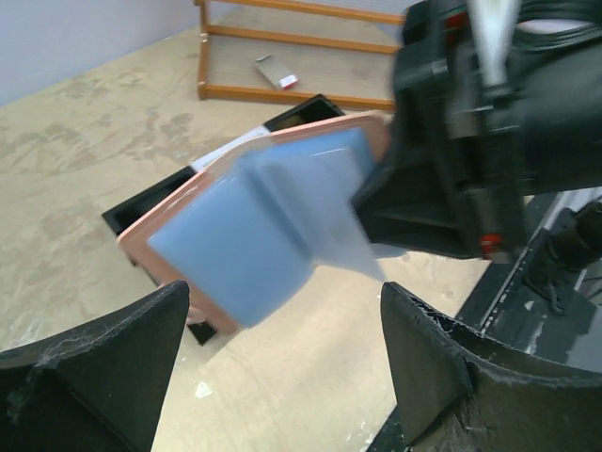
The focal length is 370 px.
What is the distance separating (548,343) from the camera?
51.2 cm

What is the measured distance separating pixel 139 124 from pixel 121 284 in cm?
26.9

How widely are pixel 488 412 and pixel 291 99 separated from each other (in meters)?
0.642

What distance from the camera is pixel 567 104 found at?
11.3 cm

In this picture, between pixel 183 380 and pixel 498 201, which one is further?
pixel 183 380

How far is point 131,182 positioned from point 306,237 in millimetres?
397

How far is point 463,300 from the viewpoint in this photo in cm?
52.9

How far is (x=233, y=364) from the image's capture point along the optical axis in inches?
16.90

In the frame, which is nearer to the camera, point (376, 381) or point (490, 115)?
point (490, 115)

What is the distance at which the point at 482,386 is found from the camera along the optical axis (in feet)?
0.220

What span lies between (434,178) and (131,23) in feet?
2.217

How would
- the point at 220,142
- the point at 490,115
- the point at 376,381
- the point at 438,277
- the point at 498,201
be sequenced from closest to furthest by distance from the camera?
the point at 490,115 < the point at 498,201 < the point at 376,381 < the point at 438,277 < the point at 220,142

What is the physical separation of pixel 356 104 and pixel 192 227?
552mm

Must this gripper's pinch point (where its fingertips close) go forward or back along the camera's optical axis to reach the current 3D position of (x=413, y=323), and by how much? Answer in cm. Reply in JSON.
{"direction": "back", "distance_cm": 4.1}

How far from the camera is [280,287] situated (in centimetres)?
23.3

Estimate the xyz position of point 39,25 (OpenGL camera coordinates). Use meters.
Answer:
(-0.386, 0.295, -0.527)

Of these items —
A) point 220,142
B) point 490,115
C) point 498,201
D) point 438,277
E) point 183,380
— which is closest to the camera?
point 490,115

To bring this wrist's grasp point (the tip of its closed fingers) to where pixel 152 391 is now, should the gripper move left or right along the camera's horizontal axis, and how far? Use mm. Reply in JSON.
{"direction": "left", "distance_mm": 39}

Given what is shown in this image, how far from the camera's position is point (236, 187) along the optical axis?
7.76 inches

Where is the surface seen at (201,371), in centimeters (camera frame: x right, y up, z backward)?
(-12.0, -16.4, -42.0)

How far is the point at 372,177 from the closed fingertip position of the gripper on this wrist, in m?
0.071

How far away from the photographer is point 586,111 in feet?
0.367

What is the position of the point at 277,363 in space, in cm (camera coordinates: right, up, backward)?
(-3.3, -16.2, -43.9)

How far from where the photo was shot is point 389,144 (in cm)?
15.8

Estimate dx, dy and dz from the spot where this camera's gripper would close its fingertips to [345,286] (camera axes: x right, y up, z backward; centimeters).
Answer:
(6.3, -5.4, -35.7)

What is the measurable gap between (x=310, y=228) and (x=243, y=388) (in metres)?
0.283
